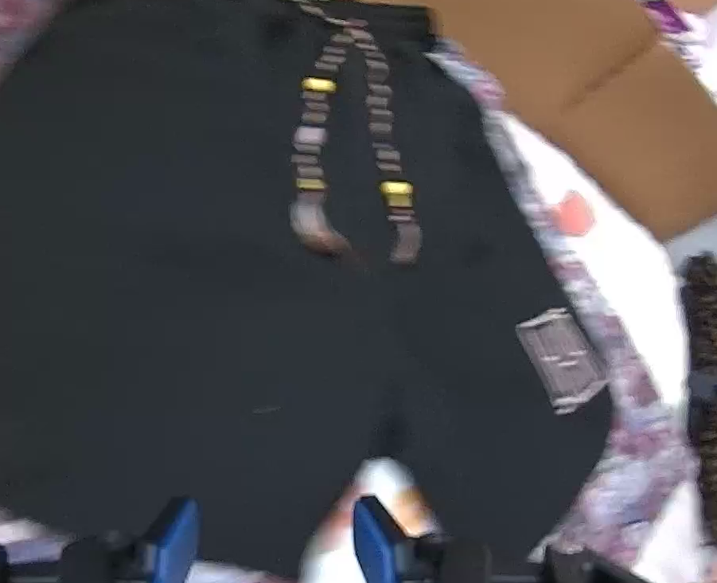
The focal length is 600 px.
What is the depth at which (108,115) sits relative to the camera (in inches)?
12.39

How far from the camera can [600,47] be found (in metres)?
0.577

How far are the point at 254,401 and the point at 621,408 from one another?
1.212 feet

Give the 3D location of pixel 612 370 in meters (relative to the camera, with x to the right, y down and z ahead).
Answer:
(0.240, 0.067, 0.518)

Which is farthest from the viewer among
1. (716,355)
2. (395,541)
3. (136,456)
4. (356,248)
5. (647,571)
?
(716,355)

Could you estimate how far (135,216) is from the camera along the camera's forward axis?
0.298 meters

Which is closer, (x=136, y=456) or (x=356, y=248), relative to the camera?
(x=136, y=456)

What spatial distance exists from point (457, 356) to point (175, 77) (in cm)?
25.8

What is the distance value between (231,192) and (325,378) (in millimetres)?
121

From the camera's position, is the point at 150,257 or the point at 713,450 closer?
the point at 150,257

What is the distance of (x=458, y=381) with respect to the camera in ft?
1.250

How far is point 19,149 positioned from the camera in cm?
27.5

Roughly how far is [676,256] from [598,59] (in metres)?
0.304

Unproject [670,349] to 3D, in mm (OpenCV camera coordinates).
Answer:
(362, 54, 616)

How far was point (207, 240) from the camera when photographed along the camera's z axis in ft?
1.034

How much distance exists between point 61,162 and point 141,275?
80 mm

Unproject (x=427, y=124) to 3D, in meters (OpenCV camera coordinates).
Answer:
(0.060, -0.139, 0.480)

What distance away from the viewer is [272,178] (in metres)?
0.359

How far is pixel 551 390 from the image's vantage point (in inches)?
17.36

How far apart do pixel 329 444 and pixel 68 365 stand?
0.134m

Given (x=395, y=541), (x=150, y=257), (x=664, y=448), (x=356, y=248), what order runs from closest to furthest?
(x=395, y=541) < (x=150, y=257) < (x=356, y=248) < (x=664, y=448)

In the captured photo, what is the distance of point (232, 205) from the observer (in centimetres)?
33.4
